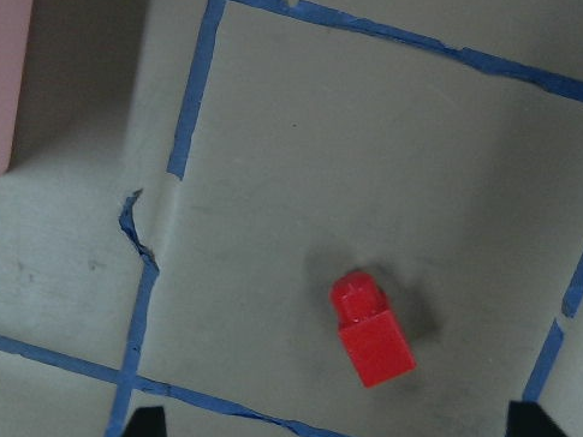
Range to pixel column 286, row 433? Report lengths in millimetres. That's 351 millimetres.
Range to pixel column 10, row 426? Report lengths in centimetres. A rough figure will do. Approximately 36 centimetres.
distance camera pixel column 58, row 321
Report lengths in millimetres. Approximately 343 millimetres.
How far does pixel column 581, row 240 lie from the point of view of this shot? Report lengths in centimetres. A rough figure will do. I'd say 31 centimetres.
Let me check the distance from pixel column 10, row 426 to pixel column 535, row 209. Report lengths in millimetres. That's roughly 351 millimetres.
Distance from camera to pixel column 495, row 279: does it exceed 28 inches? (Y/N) N
